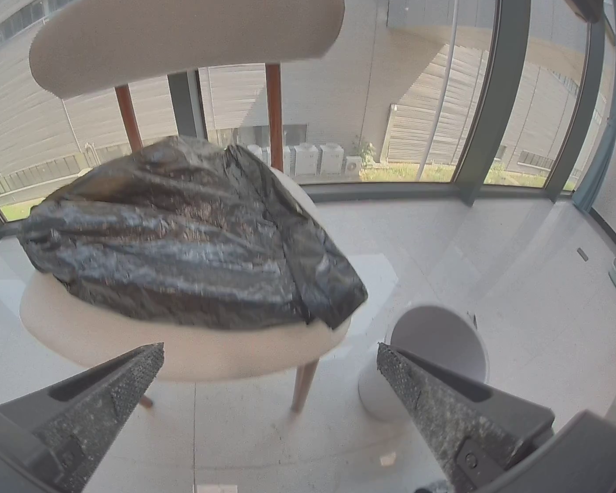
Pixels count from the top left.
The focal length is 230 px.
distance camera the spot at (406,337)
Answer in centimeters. Roughly 49.4 cm.
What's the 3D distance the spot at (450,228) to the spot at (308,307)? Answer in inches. About 45.9 in, straight-line.
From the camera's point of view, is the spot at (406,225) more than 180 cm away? No
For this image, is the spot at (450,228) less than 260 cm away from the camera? Yes
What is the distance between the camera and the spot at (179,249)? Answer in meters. Around 0.165 m.
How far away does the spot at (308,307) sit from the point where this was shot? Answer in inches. About 6.1 in.
